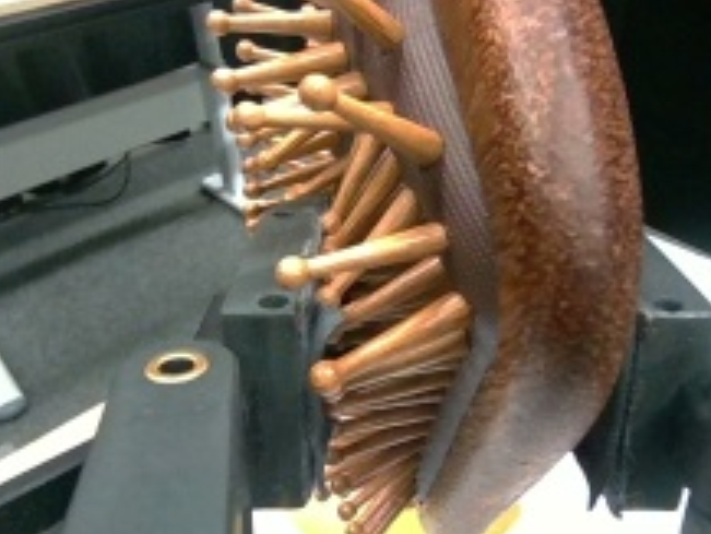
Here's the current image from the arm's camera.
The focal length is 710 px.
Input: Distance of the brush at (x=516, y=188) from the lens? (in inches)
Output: About 2.7 inches.
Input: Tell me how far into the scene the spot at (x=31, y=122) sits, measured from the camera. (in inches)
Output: About 63.1 inches.
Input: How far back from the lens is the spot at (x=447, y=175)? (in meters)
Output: About 0.081 meters.
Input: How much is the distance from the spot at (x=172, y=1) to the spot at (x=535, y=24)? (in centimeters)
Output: About 111.6 centimeters.
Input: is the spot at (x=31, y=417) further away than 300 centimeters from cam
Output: No.
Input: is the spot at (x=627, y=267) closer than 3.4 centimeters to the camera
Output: No.
